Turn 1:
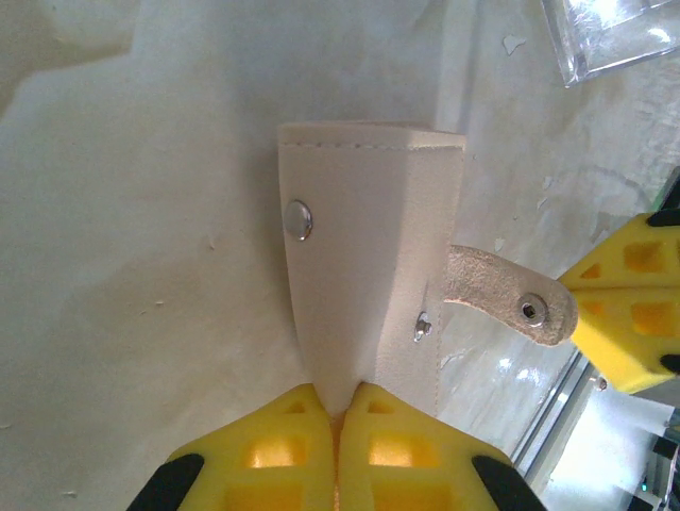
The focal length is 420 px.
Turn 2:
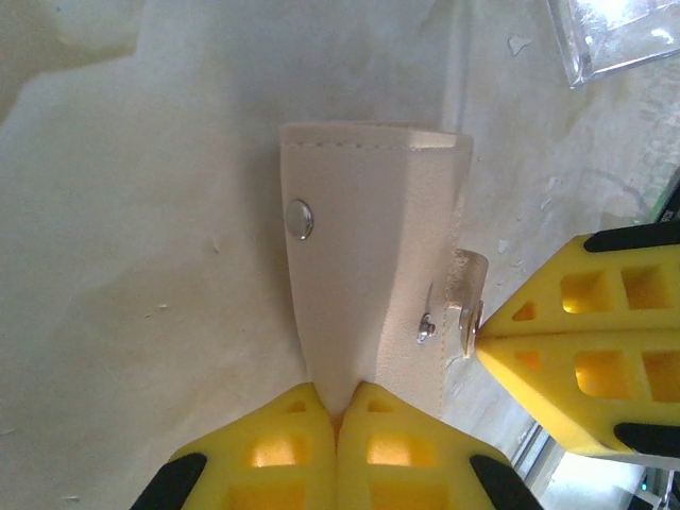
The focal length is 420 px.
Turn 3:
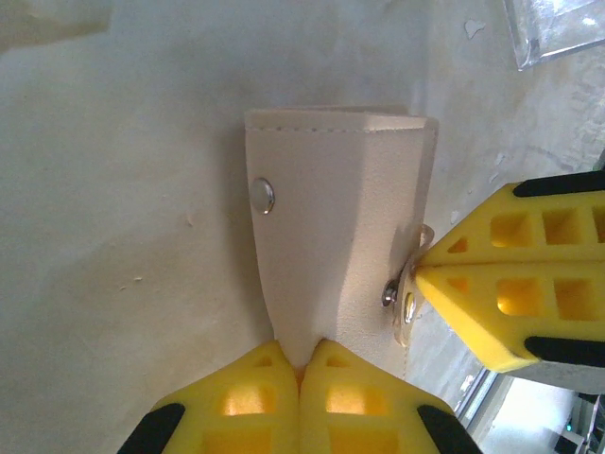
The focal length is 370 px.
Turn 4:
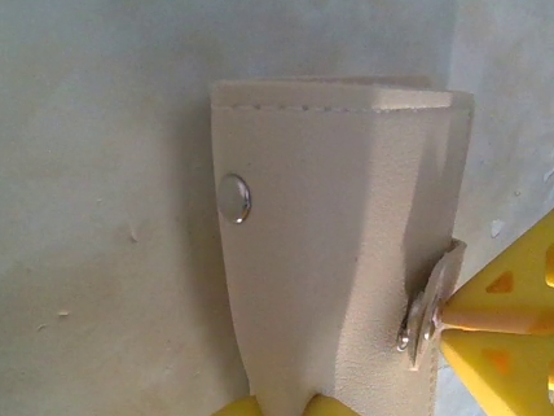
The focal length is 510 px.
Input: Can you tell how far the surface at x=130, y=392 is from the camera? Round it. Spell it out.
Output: nine centimetres
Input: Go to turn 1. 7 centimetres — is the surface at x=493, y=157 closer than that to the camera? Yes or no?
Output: no
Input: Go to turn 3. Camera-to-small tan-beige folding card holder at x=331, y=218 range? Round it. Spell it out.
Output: eight centimetres
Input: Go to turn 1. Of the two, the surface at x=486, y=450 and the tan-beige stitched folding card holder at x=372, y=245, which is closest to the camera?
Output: the surface at x=486, y=450
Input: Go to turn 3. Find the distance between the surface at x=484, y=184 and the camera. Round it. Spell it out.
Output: nineteen centimetres
